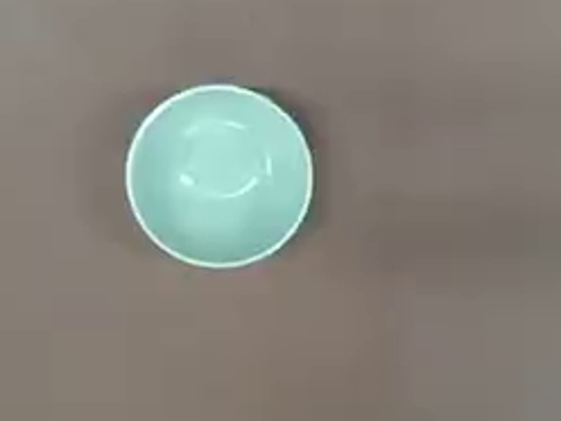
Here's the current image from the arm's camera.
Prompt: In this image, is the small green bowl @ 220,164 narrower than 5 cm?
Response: No.

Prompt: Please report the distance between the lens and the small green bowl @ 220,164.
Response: 60.1 cm.

